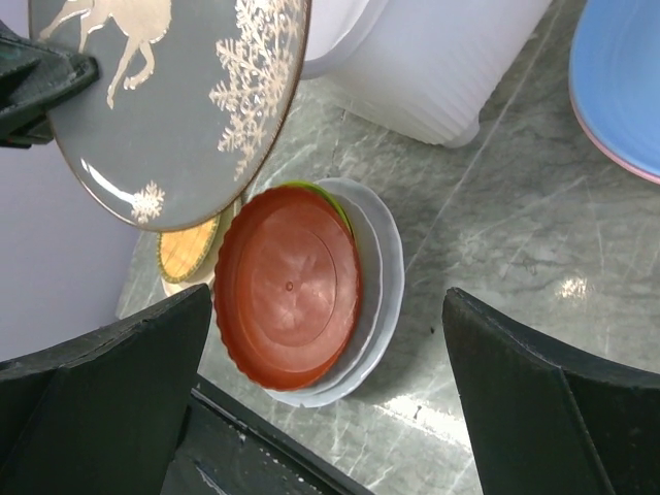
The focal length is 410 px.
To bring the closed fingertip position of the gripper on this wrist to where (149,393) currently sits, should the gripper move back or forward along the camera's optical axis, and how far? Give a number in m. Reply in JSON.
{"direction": "back", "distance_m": 0.046}

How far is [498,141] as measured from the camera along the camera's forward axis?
1.060 feet

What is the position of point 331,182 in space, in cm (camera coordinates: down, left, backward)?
(-6.0, 0.6, -38.3)

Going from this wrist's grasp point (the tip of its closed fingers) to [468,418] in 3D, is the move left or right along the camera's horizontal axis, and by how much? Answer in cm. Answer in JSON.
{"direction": "right", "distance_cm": 4.4}

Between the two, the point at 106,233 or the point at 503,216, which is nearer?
the point at 503,216

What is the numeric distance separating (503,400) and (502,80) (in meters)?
0.312

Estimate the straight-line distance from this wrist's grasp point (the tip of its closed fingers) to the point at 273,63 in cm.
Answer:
10.0

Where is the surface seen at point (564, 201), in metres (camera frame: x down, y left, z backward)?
(-0.030, -0.157, -0.278)

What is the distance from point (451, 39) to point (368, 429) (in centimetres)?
29.9

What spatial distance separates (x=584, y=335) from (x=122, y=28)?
0.333 m

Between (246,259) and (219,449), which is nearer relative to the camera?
(246,259)

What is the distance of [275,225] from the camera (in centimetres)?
37.9

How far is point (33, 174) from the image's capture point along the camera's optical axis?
27.21 inches

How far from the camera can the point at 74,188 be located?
736mm

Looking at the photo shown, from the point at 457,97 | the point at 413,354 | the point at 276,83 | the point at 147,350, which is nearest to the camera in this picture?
the point at 147,350

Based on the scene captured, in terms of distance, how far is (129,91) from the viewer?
234 millimetres

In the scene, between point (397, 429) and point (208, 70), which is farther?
point (397, 429)

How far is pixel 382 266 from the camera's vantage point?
0.310 m

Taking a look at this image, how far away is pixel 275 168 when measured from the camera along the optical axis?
52.6 cm

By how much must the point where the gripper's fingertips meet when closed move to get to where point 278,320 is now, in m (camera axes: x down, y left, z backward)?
(0.048, 0.048, -0.215)

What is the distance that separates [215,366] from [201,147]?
1.237 feet

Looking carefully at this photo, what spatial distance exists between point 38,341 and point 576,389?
884mm

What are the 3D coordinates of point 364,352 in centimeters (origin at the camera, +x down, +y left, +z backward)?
(8.0, -2.0, -30.4)

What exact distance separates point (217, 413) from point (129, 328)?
0.435 metres

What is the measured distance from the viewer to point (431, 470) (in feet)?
0.967

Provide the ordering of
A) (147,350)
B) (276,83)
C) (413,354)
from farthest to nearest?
(413,354) > (276,83) > (147,350)

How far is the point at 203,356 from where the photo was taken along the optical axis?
0.533 meters
